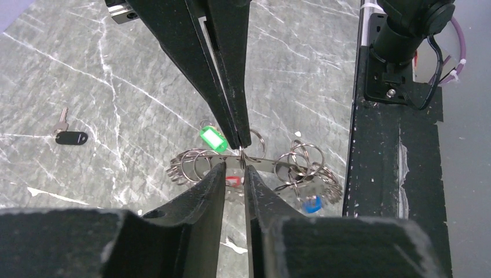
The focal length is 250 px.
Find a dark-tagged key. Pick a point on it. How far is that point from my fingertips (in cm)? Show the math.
Where the fingertips would meet: at (234, 169), depth: about 14.9 cm
Dark-tagged key: at (74, 138), depth: about 38.4 cm
Forward = object depth - fingertip depth = 38.4 - 14.9 = 23.5 cm
Right of the fingertips: about -25.8 cm
Down from the fingertips: about -2.0 cm
Distance = sqrt(forward^2 + right^2 + down^2) = sqrt(23.5^2 + (-25.8)^2 + (-2.0)^2) = 35.0 cm
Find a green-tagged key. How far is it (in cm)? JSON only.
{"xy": [210, 135], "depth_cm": 37.1}
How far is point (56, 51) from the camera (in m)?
0.481
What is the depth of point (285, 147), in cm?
36.0
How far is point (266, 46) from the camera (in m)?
0.453
